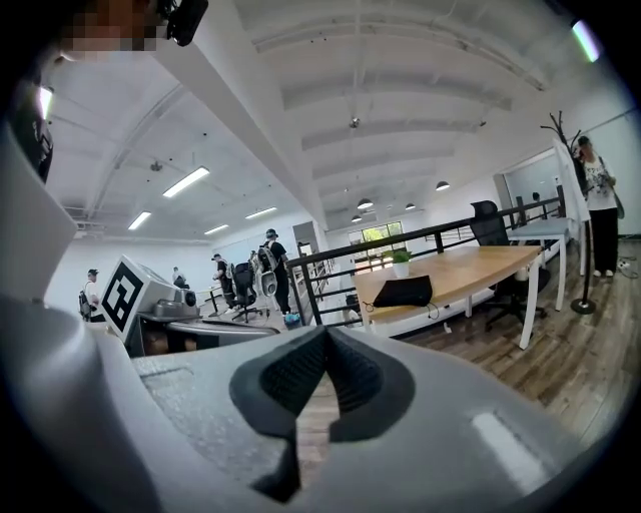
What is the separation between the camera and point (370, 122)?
9.595 ft

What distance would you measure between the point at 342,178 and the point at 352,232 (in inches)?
104.62

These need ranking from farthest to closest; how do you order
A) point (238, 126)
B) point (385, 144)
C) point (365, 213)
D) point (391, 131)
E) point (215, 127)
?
point (365, 213)
point (385, 144)
point (391, 131)
point (215, 127)
point (238, 126)

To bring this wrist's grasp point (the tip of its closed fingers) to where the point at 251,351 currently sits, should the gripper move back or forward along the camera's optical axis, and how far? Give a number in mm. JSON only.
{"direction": "back", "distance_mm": 48}

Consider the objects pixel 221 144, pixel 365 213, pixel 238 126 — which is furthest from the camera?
pixel 365 213

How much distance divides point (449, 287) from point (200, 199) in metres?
5.93

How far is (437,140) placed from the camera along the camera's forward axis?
3.50 m

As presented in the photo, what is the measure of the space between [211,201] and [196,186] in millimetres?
1055

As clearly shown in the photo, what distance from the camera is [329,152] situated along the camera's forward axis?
383.7cm

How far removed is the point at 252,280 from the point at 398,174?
6.51 m

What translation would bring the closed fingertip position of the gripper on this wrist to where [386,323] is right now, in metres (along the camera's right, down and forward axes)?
(0.265, 0.237, 0.459)

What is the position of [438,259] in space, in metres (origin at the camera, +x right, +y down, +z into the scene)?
(0.953, 0.055, 1.086)

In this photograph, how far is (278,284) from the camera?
104.83 inches

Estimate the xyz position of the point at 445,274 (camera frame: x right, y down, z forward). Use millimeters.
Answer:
(682, 121, 713)

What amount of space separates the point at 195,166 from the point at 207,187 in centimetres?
101.9

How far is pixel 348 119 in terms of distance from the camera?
277.9cm

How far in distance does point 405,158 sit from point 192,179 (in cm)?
612.9

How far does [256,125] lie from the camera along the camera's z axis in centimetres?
102.2

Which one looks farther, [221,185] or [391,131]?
[221,185]

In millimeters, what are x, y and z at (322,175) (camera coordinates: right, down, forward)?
(-44, -2616, 4861)

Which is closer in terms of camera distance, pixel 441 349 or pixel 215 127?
pixel 441 349

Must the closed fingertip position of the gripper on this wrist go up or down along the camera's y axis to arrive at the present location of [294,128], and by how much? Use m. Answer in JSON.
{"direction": "up", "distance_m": 2.774}

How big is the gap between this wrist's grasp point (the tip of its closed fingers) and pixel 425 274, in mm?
962

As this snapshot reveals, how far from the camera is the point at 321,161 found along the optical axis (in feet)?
13.69

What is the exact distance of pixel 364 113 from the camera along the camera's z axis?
2.63 m

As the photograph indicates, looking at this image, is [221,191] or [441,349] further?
[221,191]

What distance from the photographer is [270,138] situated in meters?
1.34
